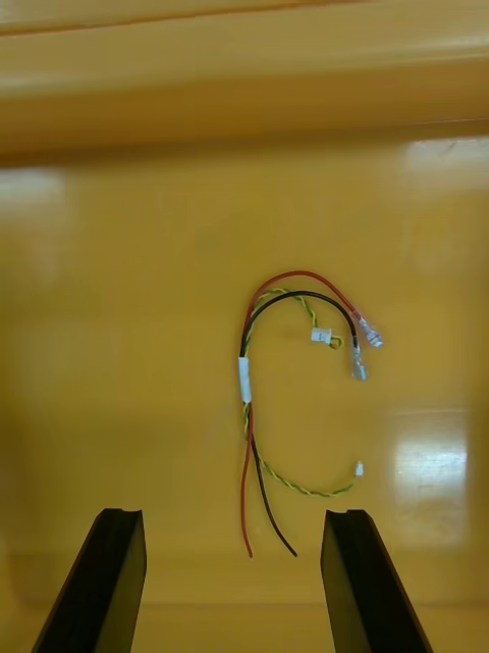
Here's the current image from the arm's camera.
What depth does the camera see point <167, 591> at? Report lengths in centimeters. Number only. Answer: 25.0
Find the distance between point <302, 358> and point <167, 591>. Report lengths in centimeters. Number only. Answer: 17.6
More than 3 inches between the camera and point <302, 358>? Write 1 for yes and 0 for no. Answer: 1
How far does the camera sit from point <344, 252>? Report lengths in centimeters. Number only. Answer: 18.2
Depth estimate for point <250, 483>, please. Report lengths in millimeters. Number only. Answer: 222
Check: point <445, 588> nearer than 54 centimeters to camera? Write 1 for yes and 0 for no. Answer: 1
